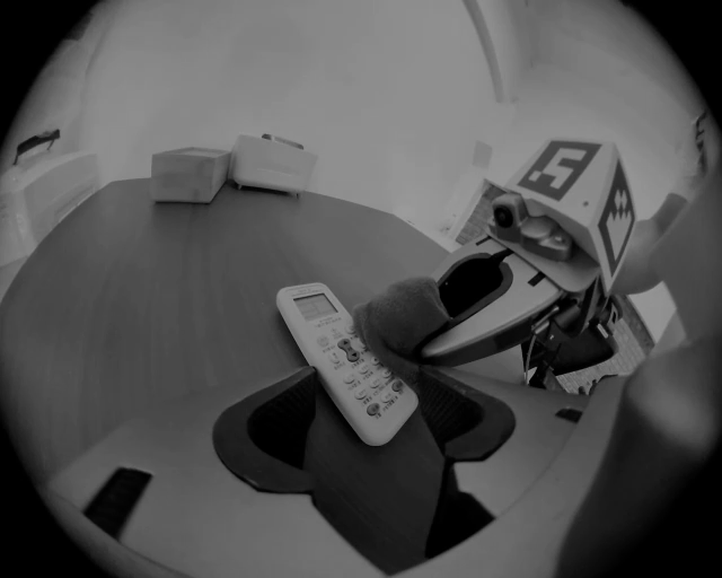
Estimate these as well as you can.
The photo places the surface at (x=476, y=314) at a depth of 9.7cm.
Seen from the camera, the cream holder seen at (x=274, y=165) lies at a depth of 33.0cm.
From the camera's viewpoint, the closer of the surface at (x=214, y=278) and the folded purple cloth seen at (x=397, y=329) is the folded purple cloth seen at (x=397, y=329).
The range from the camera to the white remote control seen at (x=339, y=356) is 10.5cm.
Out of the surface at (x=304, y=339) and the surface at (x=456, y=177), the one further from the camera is the surface at (x=456, y=177).
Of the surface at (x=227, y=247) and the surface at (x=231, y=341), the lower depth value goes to the surface at (x=231, y=341).
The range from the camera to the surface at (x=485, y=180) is 120.9cm.
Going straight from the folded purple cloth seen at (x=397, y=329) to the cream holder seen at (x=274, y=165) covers 45.3cm.
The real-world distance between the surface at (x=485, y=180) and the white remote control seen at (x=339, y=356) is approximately 187.2cm.
